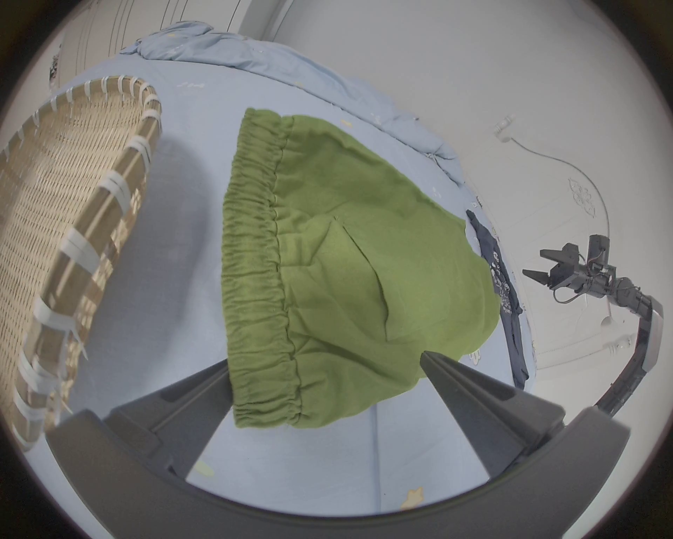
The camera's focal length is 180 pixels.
In three-dimensional space, how far apart are the spot at column 235, row 236 and the spot at column 227, row 134? 7 inches
So how far is the spot at column 238, row 124 from the spot at column 263, row 249? 9 inches
Distance from the spot at column 478, row 203 to the spot at column 232, row 327? 49 inches
Which is at less depth: the spot at column 263, row 249 or the spot at column 227, row 134? The spot at column 263, row 249
i need the depth for the spot at column 235, row 236 3 inches
How far away does the spot at column 232, row 327 sit from the point where this was shot? 3 inches
How far does the camera sit from the spot at column 478, row 203? 34 inches
distance from camera to the spot at column 238, row 124? 7 inches
